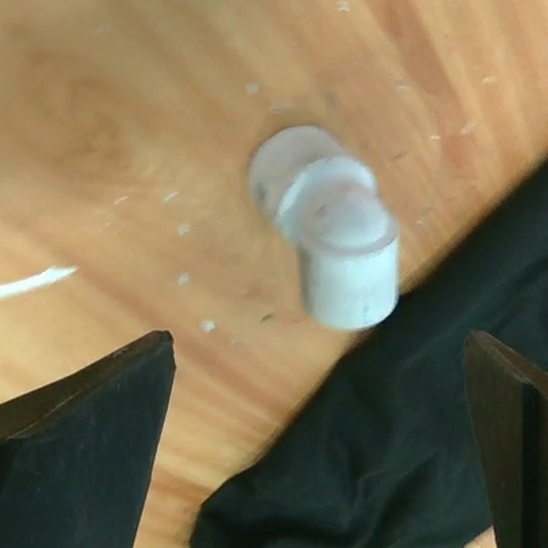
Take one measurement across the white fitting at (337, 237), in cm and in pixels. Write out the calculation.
Real size ≈ 7.4 cm
Edges: (287, 128), (377, 322)
Apparent size = sqrt((377 - 287)^2 + (322 - 128)^2) = 214 px
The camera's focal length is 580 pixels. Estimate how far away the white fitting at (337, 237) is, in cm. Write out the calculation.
Depth = focal length * real size / apparent size = 580 * 7.4 / 214 = 20.1 cm
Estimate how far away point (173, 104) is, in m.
0.18
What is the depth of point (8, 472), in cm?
7.6
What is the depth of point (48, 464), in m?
0.09
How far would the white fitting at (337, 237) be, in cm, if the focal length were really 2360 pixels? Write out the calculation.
Depth = focal length * real size / apparent size = 2360 * 7.4 / 214 = 81.6 cm
